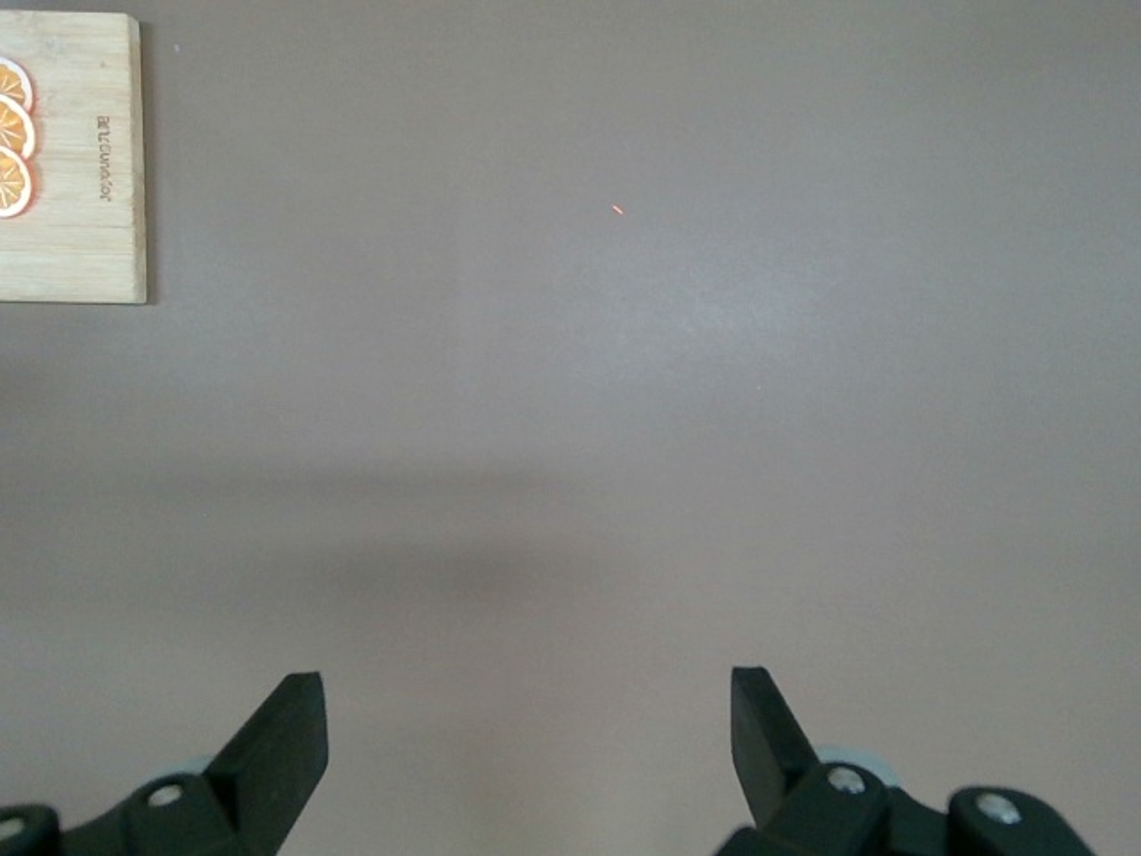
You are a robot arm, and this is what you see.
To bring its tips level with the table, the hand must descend 445 mm.
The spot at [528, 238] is 0 mm above the table.
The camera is 603 mm above the table.
